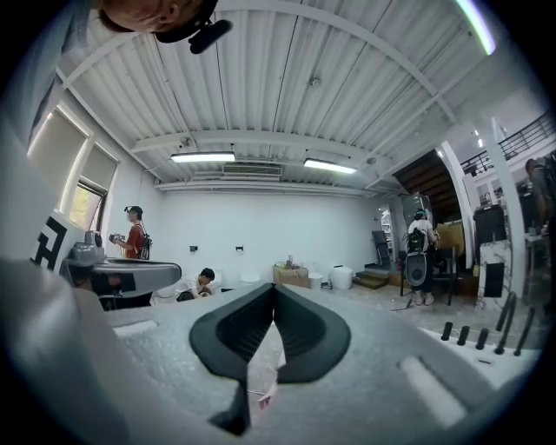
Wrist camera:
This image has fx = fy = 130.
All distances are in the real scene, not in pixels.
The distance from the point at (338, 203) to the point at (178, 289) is 4.3 m.
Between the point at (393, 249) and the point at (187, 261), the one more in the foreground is the point at (187, 261).
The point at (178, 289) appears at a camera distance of 1.6 m.
